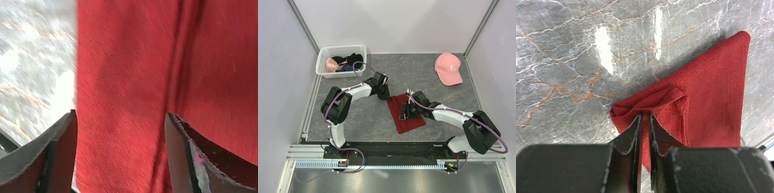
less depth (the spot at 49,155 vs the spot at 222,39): the spot at 49,155
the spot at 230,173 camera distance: 7.7 centimeters
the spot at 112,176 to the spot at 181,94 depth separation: 3.7 centimeters
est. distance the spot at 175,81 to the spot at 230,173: 9.1 centimeters
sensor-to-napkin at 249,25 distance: 13.7 centimeters
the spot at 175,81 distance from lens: 16.4 centimeters
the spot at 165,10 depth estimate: 15.1 centimeters
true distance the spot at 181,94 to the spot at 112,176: 7.8 centimeters
